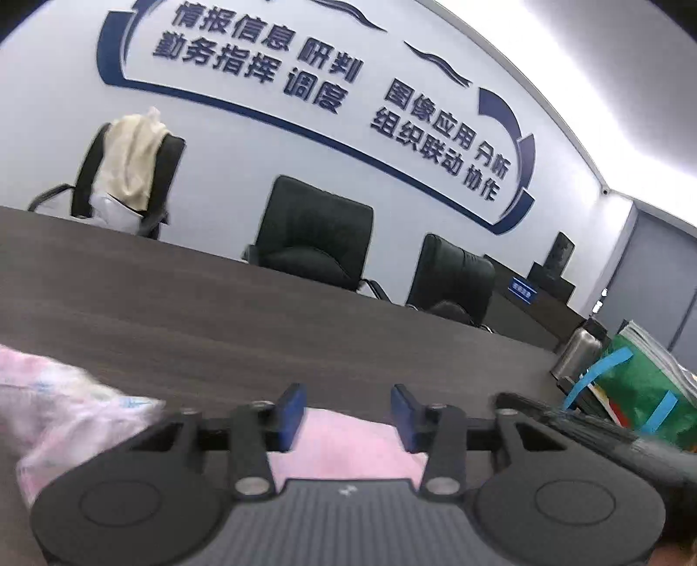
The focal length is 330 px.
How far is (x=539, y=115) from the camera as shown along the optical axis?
2.379m

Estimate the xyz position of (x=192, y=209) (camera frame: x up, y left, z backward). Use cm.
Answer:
(73.9, 108.5, -198.1)

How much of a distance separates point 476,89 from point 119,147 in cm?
267.0

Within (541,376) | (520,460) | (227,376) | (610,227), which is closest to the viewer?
(520,460)

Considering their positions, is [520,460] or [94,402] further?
[94,402]

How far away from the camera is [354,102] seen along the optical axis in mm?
1968

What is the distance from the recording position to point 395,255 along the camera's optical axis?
8.847ft

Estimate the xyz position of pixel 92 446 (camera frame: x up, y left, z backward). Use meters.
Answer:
(-0.070, 0.137, -0.122)

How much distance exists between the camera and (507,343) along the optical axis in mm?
1053

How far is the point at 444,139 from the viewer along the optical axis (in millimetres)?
2303

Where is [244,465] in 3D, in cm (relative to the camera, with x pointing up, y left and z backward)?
(-3.5, 2.4, -6.7)

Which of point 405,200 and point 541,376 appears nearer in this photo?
point 541,376

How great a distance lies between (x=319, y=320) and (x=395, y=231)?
7.091 ft

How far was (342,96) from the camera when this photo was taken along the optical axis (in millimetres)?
1921

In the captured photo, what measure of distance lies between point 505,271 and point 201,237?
2.613 meters

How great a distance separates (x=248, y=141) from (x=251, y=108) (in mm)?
242

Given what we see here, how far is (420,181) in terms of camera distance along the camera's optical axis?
8.018ft

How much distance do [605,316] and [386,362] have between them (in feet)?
13.958

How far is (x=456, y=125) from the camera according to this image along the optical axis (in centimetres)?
226.0

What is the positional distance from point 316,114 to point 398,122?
0.636m

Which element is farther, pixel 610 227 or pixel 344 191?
pixel 610 227

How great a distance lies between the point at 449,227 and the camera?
2.737 m

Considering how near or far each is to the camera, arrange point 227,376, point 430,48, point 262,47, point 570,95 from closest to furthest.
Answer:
point 227,376 < point 262,47 < point 430,48 < point 570,95
